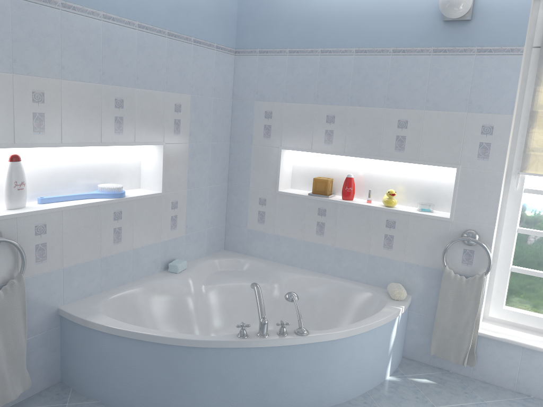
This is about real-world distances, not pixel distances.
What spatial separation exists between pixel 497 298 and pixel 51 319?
271cm

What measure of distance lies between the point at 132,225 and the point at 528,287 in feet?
8.31

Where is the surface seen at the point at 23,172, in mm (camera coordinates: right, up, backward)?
(-1258, 157, -2381)

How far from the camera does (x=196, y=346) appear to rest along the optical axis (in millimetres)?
2334

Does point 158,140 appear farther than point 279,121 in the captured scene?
No

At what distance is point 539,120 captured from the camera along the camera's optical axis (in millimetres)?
2810

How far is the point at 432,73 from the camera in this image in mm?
2919

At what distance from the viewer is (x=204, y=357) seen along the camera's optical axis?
7.73ft

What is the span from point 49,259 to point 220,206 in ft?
4.95

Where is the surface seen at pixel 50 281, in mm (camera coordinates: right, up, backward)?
(-1178, -415, -2509)

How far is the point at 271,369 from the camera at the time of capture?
243cm

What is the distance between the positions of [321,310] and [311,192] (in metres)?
0.90

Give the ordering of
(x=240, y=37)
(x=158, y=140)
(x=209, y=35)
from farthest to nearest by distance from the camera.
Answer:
(x=240, y=37)
(x=209, y=35)
(x=158, y=140)

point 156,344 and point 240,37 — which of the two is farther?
point 240,37

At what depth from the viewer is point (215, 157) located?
11.8ft

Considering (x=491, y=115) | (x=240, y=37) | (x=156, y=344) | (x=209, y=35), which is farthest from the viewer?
(x=240, y=37)

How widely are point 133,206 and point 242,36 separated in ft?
5.14

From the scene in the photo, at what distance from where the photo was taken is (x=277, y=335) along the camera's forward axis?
2.44 m

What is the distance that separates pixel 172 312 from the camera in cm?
310

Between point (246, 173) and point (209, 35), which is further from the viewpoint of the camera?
point (246, 173)

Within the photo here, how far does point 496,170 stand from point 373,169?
2.74ft

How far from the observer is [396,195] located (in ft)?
10.9

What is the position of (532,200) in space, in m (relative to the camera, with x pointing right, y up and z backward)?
(1.61, 0.02, -2.91)
